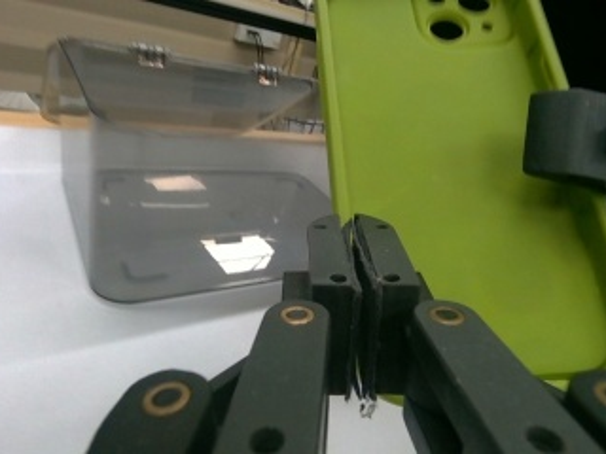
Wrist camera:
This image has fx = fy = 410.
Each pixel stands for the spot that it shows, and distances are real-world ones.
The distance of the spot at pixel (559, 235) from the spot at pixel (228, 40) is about 150.4 centimeters.
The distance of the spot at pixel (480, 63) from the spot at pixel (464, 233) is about 5.7 centimeters.
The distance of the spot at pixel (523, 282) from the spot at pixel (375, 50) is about 8.5 centimeters.
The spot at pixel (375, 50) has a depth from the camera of 13.4 centimeters.
